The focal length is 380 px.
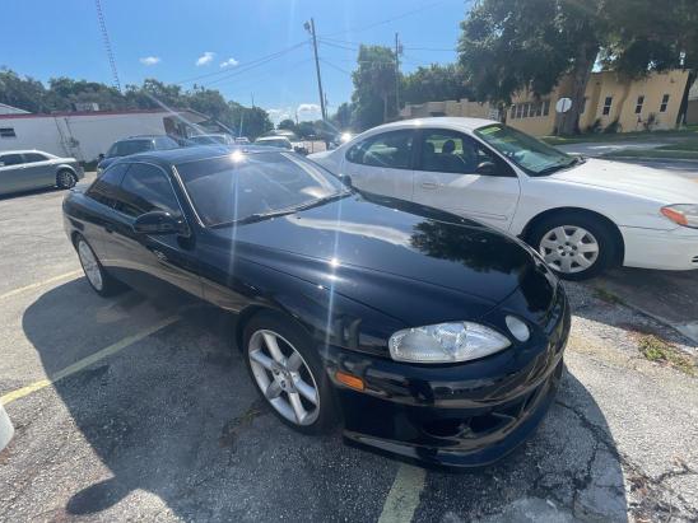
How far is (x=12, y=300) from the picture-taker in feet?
13.5

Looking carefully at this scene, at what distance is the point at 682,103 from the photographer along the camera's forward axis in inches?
1366

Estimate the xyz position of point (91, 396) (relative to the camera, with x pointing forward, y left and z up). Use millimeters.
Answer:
(2544, 1741, -910)

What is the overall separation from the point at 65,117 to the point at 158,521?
29.5m

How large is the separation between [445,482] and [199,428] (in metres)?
1.40

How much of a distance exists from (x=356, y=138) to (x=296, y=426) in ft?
12.8

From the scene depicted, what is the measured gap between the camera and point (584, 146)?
1896 cm

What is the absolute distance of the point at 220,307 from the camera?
7.55 feet

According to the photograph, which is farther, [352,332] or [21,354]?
[21,354]

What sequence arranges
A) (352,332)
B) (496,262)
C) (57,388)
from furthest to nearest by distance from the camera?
(57,388) > (496,262) > (352,332)

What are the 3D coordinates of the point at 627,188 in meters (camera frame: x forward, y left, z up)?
(3.42, -2.45, 0.64)

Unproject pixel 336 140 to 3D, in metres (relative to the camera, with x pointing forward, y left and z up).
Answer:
(8.78, 0.29, 2.78)

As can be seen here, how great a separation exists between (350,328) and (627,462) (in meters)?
1.52

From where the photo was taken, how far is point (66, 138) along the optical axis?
23.9m

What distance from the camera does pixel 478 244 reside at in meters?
2.36

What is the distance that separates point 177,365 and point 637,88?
1551 inches

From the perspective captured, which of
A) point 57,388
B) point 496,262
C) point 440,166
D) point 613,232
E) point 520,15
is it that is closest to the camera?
point 496,262

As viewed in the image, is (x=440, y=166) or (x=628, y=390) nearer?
(x=628, y=390)

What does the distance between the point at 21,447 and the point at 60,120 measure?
1125 inches

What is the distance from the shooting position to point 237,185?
9.20 feet

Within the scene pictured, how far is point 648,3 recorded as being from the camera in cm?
1947

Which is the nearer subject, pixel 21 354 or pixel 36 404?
pixel 36 404

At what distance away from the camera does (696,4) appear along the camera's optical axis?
20.0 meters
